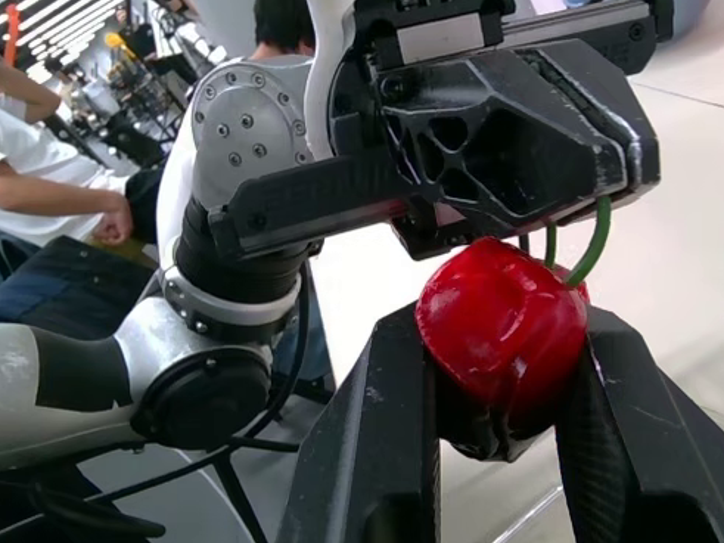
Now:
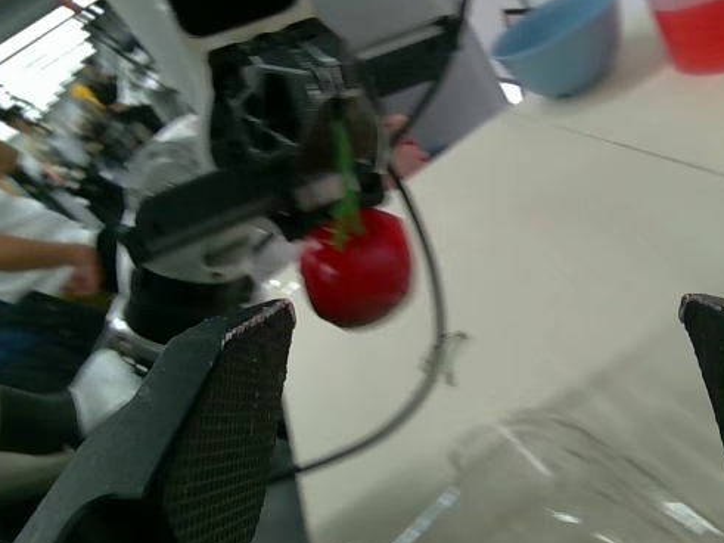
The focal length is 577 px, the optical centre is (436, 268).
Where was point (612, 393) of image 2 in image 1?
[723, 379]
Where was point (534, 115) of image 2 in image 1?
hidden
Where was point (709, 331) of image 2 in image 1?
on the gripper
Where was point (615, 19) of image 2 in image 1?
out of view
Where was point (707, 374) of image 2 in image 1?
on the gripper
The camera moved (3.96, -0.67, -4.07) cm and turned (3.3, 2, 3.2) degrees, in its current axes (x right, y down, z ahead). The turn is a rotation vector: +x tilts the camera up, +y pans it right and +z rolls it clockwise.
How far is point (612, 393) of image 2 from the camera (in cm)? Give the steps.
Same point in image 1: (723, 379)
Lens distortion: small
Without the rotation = (723, 379) rotated by (-3.3, -2, -3.2) degrees = (708, 396)
Parallax in x = 708 - 612 = 96 px
Pixels from centre = 708 - 436 = 272 px
Depth = (focal length * move right - pixels from centre * move ahead) / parallax = (577 * 3.96 - 272 * (-4.07)) / 96 = (2284.92 - (-1107.04)) / 96 = 3391.96 / 96 = 35.3 cm
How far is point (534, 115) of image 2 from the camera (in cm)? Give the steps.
Same point in image 1: hidden, so can't triangulate
Depth by eye ~ 73.0 cm
